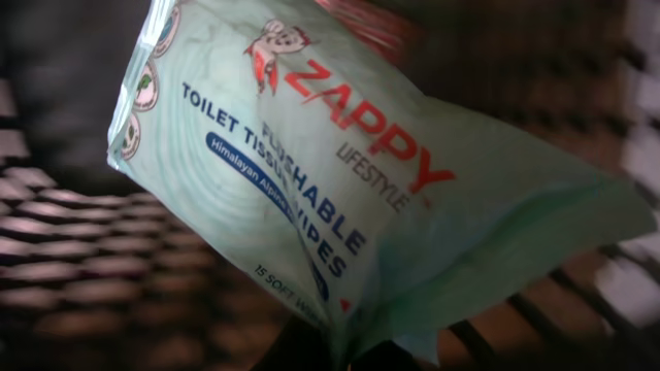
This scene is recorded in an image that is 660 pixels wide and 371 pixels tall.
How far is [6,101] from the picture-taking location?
27.4cm

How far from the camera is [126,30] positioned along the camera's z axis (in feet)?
0.910
